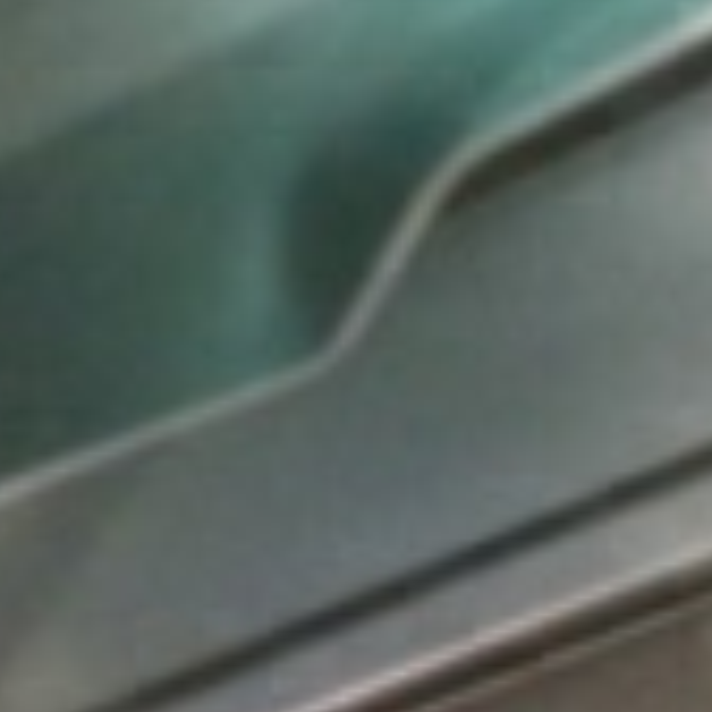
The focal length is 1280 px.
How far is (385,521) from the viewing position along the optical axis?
0.126 metres

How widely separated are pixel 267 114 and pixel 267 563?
6.6cm

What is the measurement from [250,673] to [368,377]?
3.2cm

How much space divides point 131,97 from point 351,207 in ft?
0.070

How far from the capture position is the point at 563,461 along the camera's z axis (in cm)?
12.0

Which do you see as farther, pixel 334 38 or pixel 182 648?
pixel 182 648

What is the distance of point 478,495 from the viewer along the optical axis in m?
0.123

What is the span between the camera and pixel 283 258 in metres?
0.069

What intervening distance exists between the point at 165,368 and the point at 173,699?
2.80 inches

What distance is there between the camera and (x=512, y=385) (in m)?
0.125

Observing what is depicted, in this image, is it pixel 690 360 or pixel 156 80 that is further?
pixel 690 360

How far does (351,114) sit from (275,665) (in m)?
0.071

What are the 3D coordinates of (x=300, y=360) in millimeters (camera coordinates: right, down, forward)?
(-3, 0, 64)

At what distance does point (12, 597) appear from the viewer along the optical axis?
14.2 cm

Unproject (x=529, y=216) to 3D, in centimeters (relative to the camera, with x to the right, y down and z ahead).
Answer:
(1.8, -1.4, 13.0)

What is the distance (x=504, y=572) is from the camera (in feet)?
0.391

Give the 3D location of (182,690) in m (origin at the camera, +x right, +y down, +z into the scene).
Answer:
(-0.017, 0.034, 0.130)

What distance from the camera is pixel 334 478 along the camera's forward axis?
13.0cm

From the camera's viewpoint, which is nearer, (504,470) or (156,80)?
(156,80)

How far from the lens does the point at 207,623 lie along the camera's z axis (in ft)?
0.430
